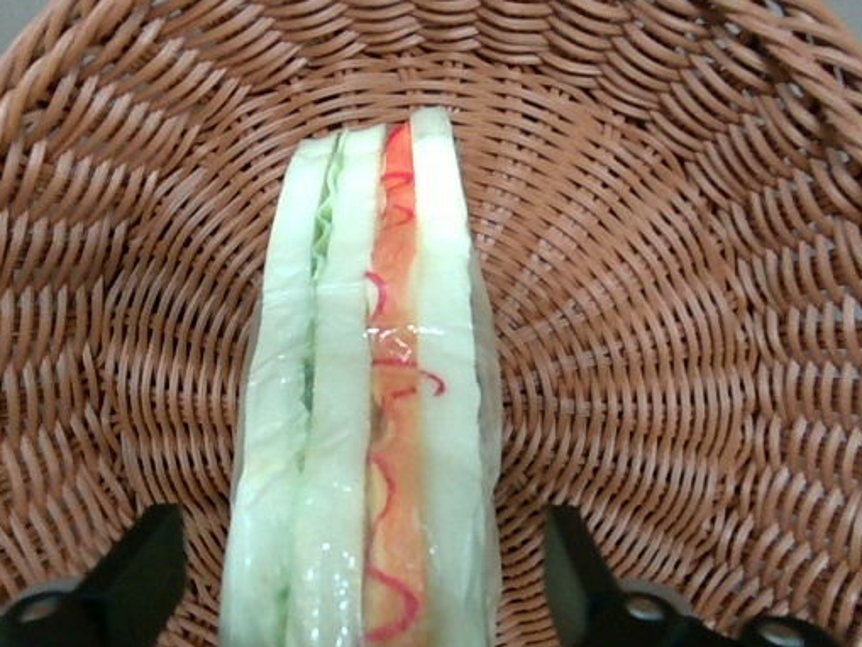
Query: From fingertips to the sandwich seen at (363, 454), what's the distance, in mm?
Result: 50 millimeters
